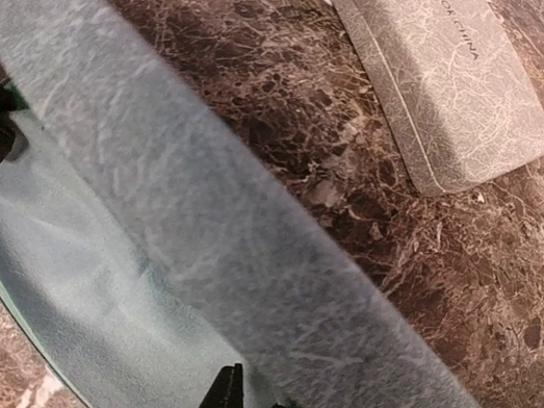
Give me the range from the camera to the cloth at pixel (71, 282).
10.2 cm
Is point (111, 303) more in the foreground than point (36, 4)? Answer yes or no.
No
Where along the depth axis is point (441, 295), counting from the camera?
13.3 cm
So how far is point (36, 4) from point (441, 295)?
15.6 cm
